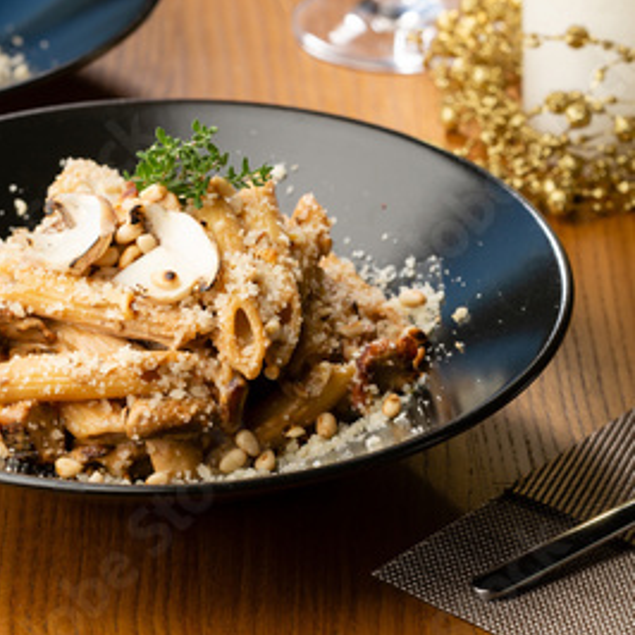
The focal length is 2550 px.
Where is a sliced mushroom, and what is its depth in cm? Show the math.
Pixel: (173, 256)
Edge pixels: (151, 297), (192, 216)
Size in the image = √((192 − 151)² + (297 − 216)²) = 91 px
Physical size ≈ 2.8 cm
Distance = focal length × physical size ÷ size in the image = 2550 × 2.8 ÷ 91 = 78.5 cm
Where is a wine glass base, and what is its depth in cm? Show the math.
Pixel: (373, 22)
Edge pixels: (294, 32), (457, 5)
Size in the image = √((457 − 294)² + (32 − 5)²) = 165 px
Physical size ≈ 7.2 cm
Distance = focal length × physical size ÷ size in the image = 2550 × 7.2 ÷ 165 = 111.3 cm
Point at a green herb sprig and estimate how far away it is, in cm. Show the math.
Pixel: (192, 165)
Edge pixels: (139, 161), (270, 170)
Size in the image = √((270 − 139)² + (170 − 161)²) = 131 px
Physical size ≈ 4.2 cm
Distance = focal length × physical size ÷ size in the image = 2550 × 4.2 ÷ 131 = 81.8 cm
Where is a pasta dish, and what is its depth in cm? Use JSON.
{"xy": [173, 330], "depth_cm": 75.5}
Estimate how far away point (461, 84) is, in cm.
101.7
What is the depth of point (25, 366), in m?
0.758
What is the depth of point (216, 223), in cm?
79.5
